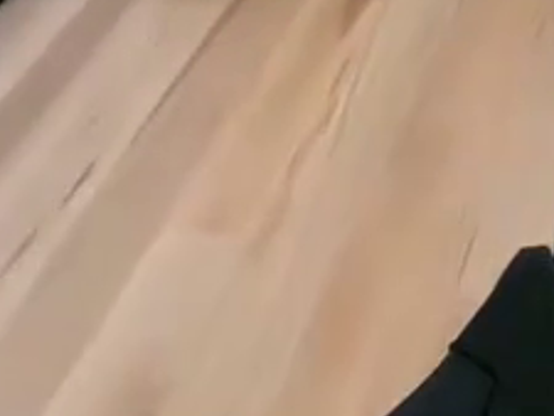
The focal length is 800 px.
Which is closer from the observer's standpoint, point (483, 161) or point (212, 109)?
point (483, 161)

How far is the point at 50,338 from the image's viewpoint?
37.4 centimetres

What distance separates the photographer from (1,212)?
1.388 ft

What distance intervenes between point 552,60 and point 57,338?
264 millimetres

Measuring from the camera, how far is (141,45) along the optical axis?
47.1cm

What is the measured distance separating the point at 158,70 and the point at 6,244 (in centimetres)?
11.8

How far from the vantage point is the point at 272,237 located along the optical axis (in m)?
0.374

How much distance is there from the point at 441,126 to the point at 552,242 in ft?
0.280

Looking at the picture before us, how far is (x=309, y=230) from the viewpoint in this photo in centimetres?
37.2

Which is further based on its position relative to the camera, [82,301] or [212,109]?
[212,109]

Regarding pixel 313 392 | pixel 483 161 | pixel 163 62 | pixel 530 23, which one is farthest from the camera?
pixel 163 62

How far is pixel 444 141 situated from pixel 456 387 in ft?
1.067

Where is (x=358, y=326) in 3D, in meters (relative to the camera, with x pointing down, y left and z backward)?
(0.049, -0.034, -0.337)

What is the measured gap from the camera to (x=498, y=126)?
0.377m

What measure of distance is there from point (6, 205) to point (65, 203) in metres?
0.029

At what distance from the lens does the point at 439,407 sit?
6.3 cm

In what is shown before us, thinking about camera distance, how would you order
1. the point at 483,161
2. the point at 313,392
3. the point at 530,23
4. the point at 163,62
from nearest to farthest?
the point at 313,392
the point at 483,161
the point at 530,23
the point at 163,62

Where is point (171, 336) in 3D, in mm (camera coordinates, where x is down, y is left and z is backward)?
(53, 41, -359)

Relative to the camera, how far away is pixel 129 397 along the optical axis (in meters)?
0.348

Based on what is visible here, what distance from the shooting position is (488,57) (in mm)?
405

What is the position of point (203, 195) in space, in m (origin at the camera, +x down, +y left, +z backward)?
(-0.006, 0.032, -0.399)

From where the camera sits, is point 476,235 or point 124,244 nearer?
point 476,235

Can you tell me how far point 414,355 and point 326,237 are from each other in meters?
0.071
